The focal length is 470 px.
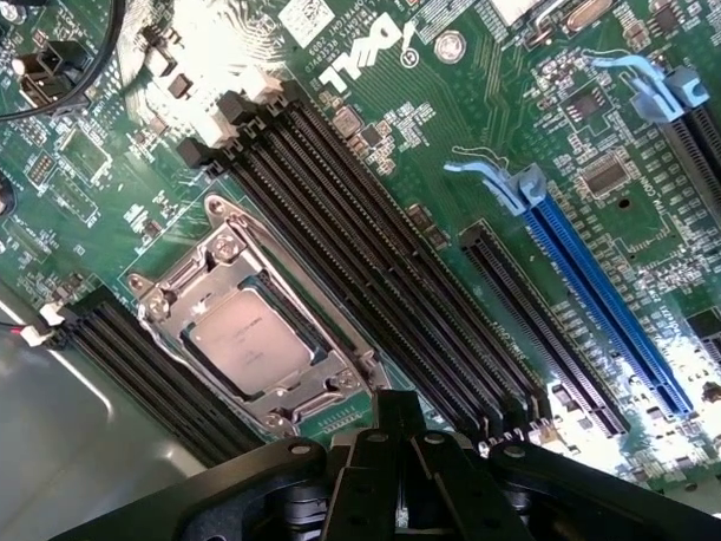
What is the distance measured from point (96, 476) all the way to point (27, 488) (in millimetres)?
27

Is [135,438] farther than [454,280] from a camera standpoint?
Yes

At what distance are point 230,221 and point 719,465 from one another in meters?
0.201

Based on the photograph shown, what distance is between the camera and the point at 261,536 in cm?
9.7

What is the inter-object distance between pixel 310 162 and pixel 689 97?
0.331ft

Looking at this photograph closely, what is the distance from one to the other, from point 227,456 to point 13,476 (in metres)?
0.087

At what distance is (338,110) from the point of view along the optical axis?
0.144 metres

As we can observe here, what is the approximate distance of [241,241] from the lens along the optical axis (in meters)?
0.167

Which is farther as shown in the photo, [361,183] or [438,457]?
[361,183]

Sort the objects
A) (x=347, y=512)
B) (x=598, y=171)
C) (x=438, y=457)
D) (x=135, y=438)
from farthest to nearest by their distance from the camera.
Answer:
(x=135, y=438) → (x=598, y=171) → (x=438, y=457) → (x=347, y=512)

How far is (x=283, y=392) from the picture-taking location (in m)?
0.194

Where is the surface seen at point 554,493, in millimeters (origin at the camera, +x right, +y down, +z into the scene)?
(39, 44, 91)

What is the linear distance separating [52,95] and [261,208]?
0.077 m

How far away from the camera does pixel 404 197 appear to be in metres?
0.152

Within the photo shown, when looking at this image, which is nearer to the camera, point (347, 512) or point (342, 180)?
point (347, 512)

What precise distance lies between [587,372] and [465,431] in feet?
0.175

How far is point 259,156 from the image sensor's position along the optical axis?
0.152 meters

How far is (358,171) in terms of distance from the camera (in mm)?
146

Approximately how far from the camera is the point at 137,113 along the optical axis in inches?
6.31

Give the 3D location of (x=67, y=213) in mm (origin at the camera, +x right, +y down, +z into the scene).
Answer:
(-119, -23, 188)

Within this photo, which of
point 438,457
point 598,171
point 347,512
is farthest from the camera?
point 598,171

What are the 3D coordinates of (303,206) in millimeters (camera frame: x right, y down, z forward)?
(-19, -22, 157)

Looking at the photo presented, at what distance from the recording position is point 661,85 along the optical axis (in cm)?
10.8
